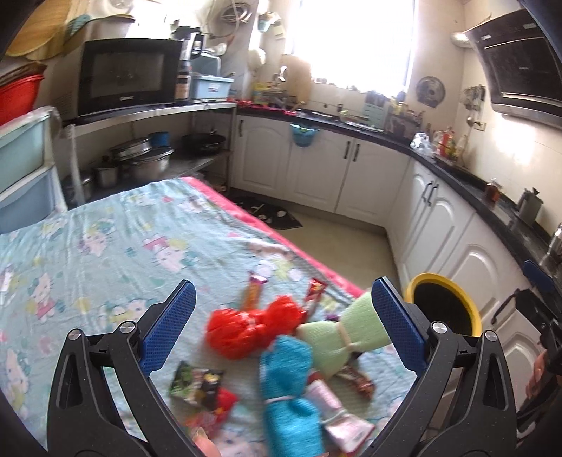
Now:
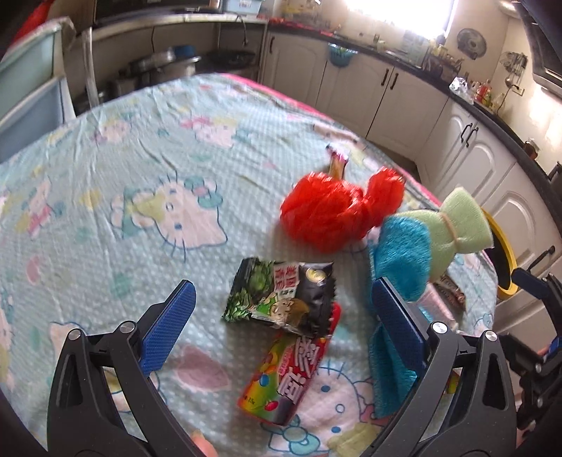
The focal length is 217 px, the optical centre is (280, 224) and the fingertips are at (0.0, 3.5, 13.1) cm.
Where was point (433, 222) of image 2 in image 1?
[326, 333]
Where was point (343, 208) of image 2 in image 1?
[238, 335]
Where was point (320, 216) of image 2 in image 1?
[222, 340]
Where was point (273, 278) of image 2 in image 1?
[193, 375]
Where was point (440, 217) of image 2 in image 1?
[335, 327]
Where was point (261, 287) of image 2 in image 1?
[188, 379]
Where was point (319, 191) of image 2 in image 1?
[224, 321]
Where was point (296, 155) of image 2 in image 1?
[227, 277]
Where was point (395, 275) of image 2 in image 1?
[275, 379]
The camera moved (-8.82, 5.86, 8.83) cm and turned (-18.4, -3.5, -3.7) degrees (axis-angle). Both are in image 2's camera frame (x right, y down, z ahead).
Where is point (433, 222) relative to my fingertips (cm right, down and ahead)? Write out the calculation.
Match in image 1: (326, 333)
Lens distortion: too large to triangulate
Estimated depth ≈ 18.2 cm
Right of the camera ≈ 15.6 cm
Down from the camera ≈ -0.1 cm
From the fingertips = (right, down, depth) - fingertips = (15.6, -0.1, 18.2) - (0.0, 3.5, 13.1) = (15.6, -3.6, 5.1) cm
Between the fingers? no
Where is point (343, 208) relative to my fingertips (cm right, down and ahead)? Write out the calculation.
Match in image 1: (238, 335)
Lens distortion: too large to triangulate
Estimated depth ≈ 16.4 cm
Right of the camera = (x - centre x) · depth / focal length = (343 - 280) · 16.4 / 217 = 4.8 cm
Down from the camera = (y - centre y) · depth / focal length = (208 - 224) · 16.4 / 217 = -1.2 cm
From the fingertips = (right, down, depth) - fingertips = (4.8, -1.2, 16.4) - (0.0, 3.5, 13.1) = (4.8, -4.7, 3.3) cm
Between the fingers? no
